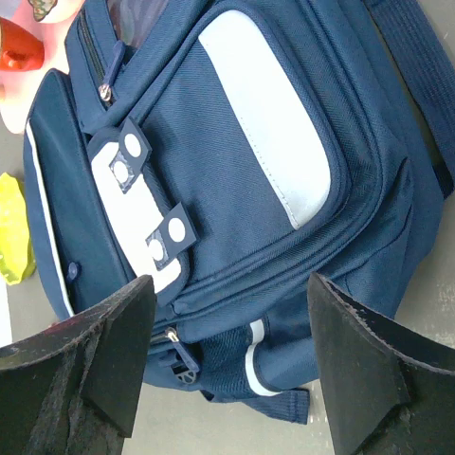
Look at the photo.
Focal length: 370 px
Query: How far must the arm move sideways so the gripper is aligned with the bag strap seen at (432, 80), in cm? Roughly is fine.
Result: Right by 12 cm
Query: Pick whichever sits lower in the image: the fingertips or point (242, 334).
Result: Point (242, 334)
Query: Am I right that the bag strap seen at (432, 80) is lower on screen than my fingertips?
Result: No
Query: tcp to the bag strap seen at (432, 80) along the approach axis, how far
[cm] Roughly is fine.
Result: 12 cm
